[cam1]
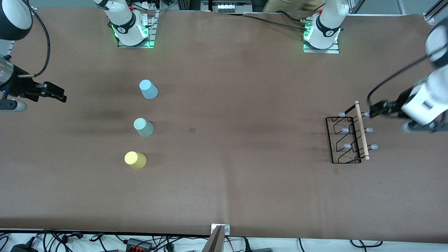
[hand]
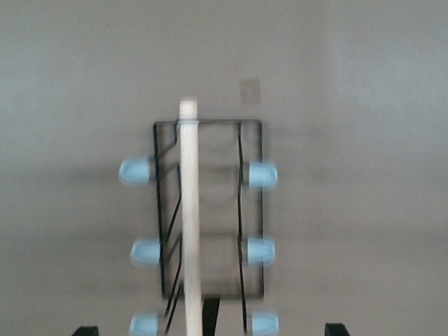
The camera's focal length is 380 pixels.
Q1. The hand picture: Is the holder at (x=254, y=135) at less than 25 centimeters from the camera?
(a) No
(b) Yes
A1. a

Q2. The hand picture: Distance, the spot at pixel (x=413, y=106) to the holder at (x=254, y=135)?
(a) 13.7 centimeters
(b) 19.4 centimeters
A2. b

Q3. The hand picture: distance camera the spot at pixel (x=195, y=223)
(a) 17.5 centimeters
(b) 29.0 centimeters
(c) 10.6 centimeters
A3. b

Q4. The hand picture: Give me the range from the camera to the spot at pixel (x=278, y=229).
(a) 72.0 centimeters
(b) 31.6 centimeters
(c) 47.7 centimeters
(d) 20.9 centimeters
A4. c

